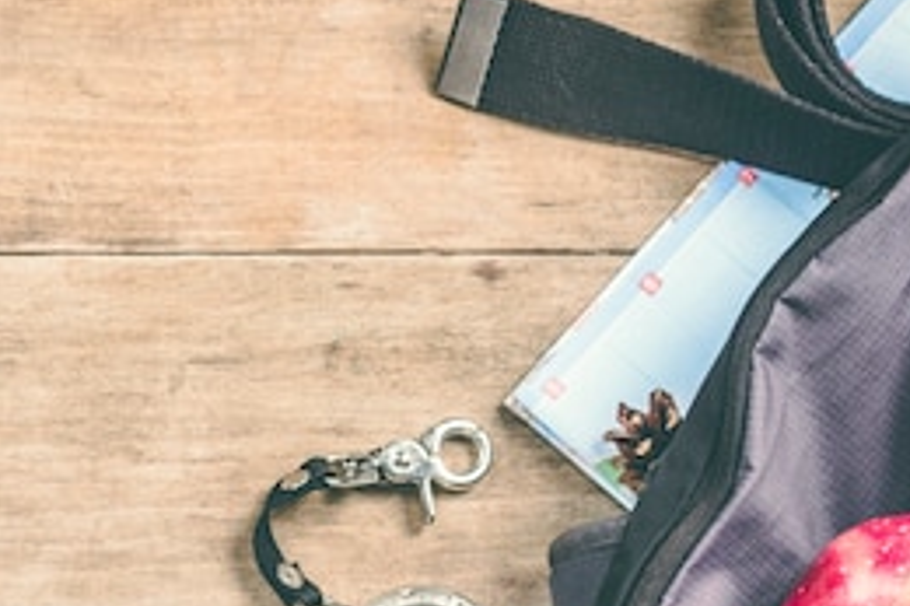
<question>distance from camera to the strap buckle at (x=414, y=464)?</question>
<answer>64.4 centimetres</answer>
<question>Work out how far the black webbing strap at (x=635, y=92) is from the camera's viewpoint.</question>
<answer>65.5 centimetres</answer>
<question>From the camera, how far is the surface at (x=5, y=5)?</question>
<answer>67.3 centimetres</answer>
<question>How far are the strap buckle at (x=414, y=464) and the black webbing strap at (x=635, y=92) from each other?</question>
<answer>11.7 centimetres</answer>
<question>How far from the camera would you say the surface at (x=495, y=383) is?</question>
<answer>65.8 centimetres</answer>
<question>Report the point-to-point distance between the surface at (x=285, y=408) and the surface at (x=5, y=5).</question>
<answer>13.6 centimetres</answer>
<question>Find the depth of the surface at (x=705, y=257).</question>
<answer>65.9 centimetres</answer>
